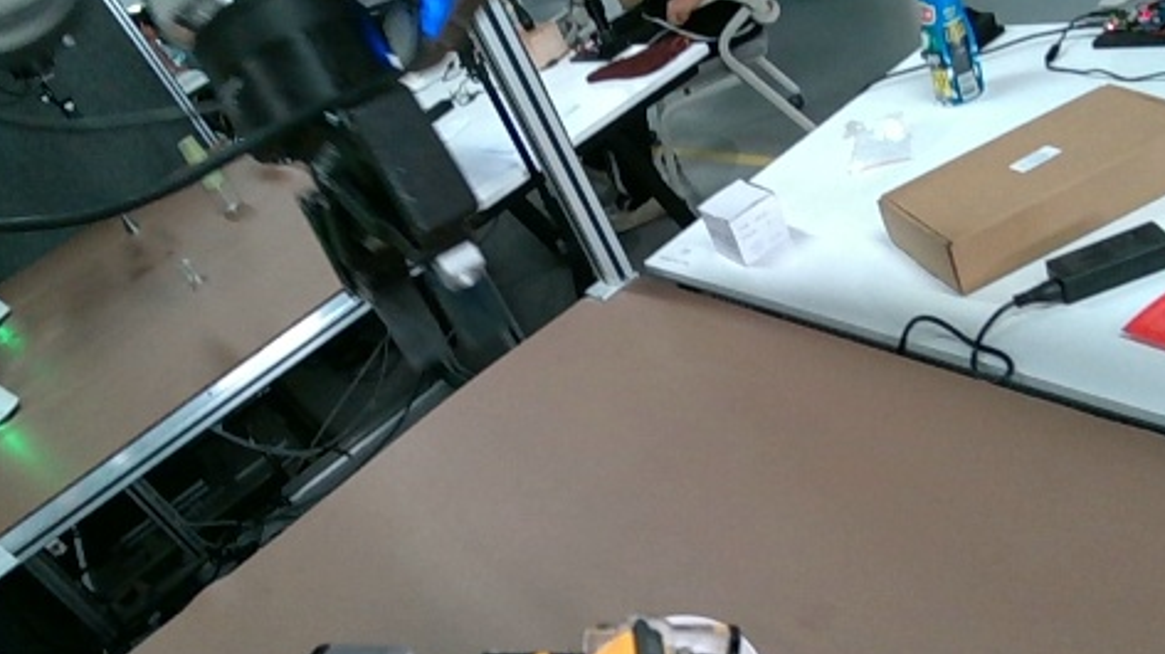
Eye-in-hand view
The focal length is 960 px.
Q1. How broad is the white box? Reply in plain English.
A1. Roughly 0.3 ft.

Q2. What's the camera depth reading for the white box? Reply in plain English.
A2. It's 3.9 ft away.

